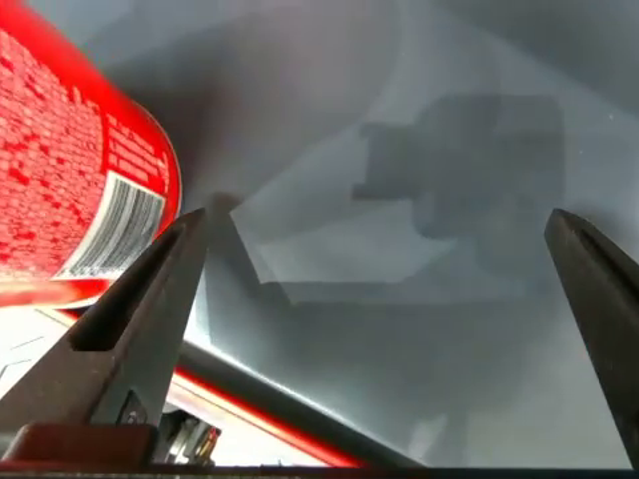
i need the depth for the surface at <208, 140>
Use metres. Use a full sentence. The z-distance from the camera to the surface at <208, 140> is 0.142 meters.
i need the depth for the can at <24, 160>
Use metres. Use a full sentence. The z-distance from the camera to the can at <24, 160> is 0.078 meters.
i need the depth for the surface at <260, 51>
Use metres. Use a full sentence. The z-distance from the camera to the surface at <260, 51> is 0.147 meters.
